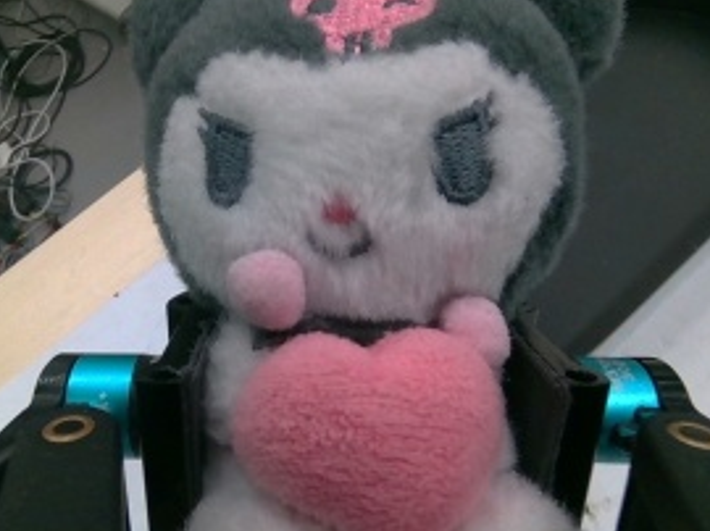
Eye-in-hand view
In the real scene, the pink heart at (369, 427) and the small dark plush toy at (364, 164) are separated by 3 cm, point to point.
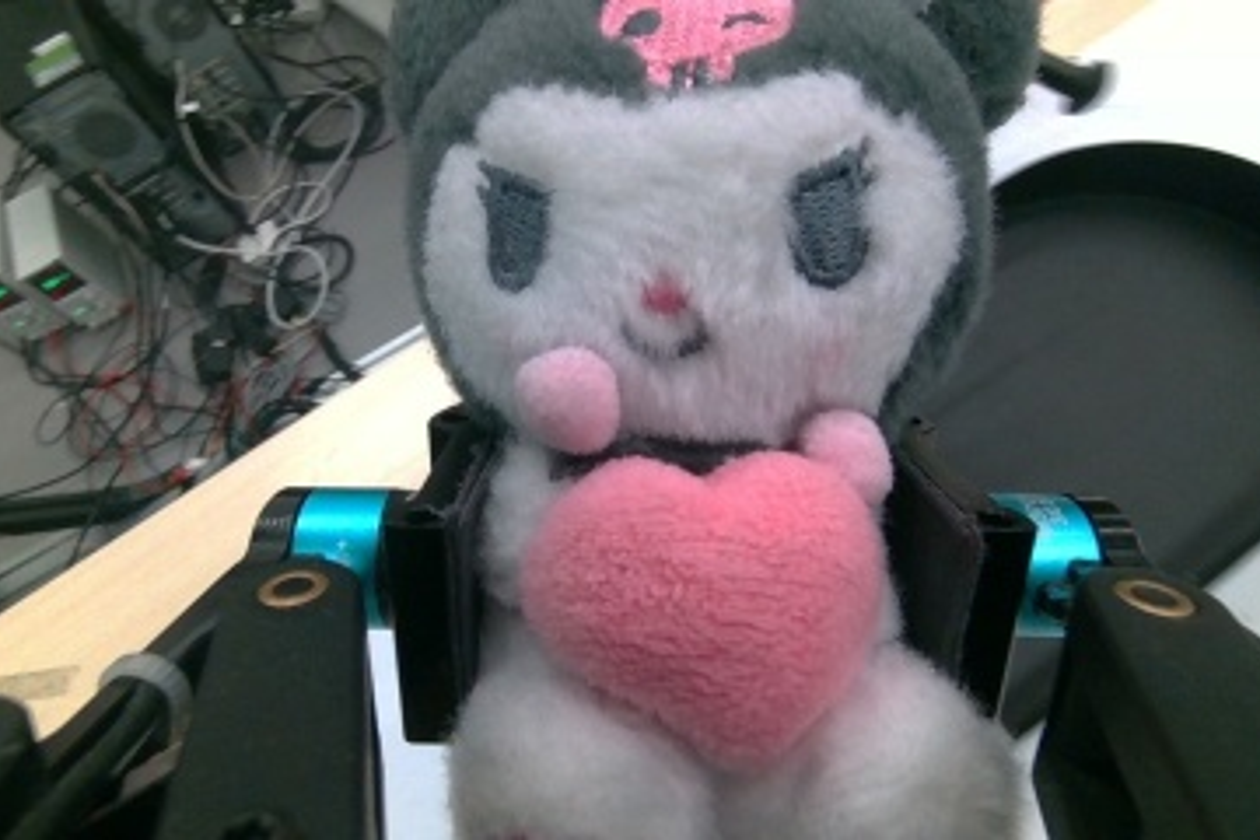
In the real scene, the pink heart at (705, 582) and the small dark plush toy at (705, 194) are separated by 3 cm, point to point.
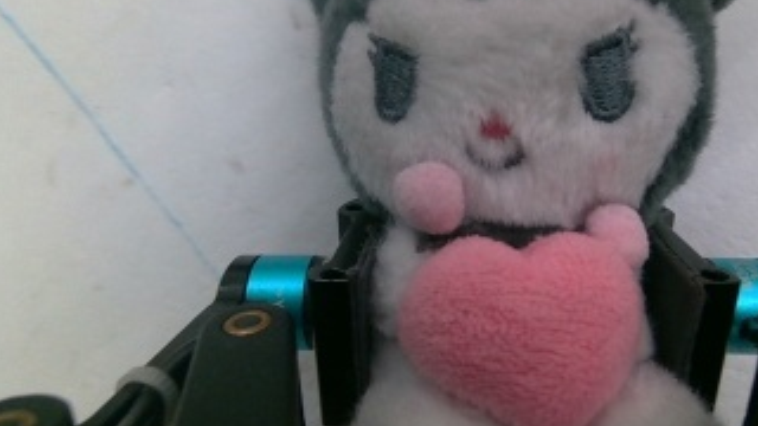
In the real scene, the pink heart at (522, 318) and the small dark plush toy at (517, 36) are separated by 3 cm, point to point.
